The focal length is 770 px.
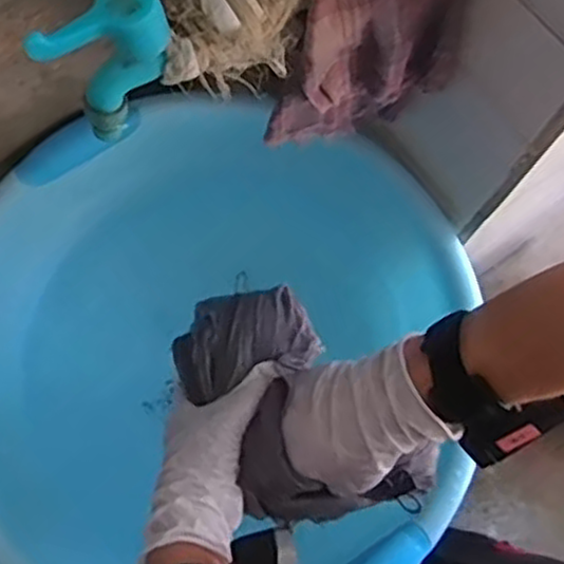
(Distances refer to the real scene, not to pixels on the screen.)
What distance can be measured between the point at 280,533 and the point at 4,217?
1.187 ft

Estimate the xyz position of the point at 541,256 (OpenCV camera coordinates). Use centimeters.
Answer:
(44.4, -4.6, 133.5)

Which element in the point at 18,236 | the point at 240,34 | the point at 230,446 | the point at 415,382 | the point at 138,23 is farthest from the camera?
the point at 18,236

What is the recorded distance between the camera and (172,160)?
69.0 cm

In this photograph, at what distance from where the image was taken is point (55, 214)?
66.6cm

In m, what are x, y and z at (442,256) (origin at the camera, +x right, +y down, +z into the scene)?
(0.135, -0.022, 0.656)

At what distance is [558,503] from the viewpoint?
1247 mm

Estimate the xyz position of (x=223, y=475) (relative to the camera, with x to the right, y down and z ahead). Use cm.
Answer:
(-3.7, 12.1, 49.5)

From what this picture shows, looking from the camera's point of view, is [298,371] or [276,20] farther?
[298,371]

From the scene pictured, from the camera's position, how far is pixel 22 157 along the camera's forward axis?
64.9cm

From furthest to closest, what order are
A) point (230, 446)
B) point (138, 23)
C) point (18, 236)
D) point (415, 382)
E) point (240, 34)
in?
1. point (18, 236)
2. point (230, 446)
3. point (415, 382)
4. point (240, 34)
5. point (138, 23)

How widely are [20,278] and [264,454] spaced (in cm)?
28.7

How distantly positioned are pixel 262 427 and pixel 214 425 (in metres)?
0.03

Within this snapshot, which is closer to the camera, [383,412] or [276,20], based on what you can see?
[276,20]

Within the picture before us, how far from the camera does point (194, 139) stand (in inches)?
26.83

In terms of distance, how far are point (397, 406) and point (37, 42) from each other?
27.6 cm

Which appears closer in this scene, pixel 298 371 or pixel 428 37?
pixel 428 37

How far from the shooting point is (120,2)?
340 millimetres

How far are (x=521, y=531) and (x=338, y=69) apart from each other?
964 mm

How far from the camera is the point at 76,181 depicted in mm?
665

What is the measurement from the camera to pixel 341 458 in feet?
1.55

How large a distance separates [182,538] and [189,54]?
276 mm

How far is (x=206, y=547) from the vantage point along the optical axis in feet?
1.53
